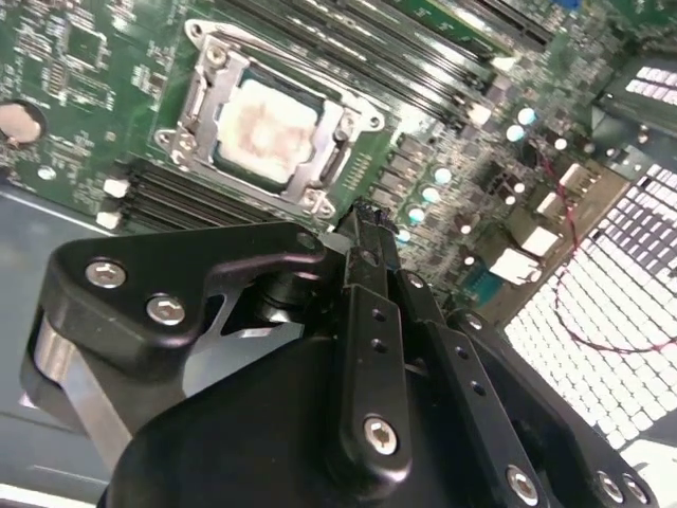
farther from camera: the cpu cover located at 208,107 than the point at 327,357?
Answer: yes
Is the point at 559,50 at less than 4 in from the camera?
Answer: no
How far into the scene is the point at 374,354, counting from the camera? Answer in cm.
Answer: about 8.0 cm
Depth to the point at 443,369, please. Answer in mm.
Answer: about 85 mm
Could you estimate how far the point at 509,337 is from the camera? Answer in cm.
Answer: about 23.4 cm
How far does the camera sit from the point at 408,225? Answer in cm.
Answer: about 24.5 cm
